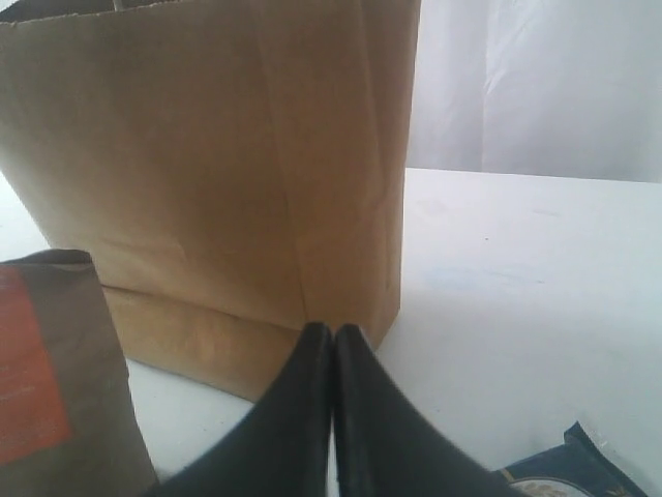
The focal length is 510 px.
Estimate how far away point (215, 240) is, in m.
0.300
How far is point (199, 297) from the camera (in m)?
0.346
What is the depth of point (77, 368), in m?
0.235
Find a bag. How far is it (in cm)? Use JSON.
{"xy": [208, 155], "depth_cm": 26.5}
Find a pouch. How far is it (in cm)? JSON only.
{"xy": [52, 393], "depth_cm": 23.2}
